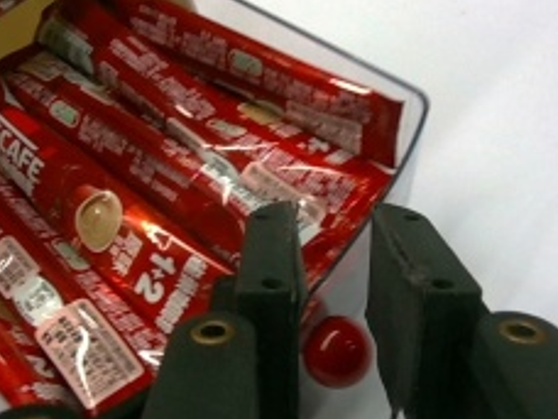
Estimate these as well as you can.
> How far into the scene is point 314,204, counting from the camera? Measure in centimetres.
11.4
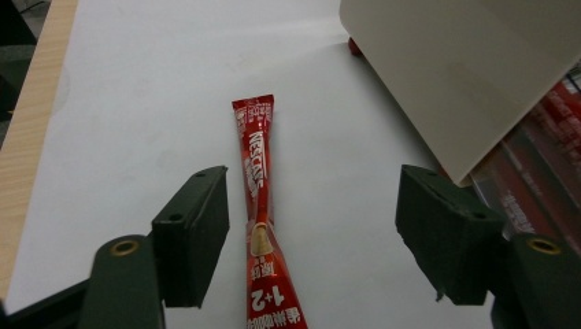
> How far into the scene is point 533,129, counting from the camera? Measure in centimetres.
10.5
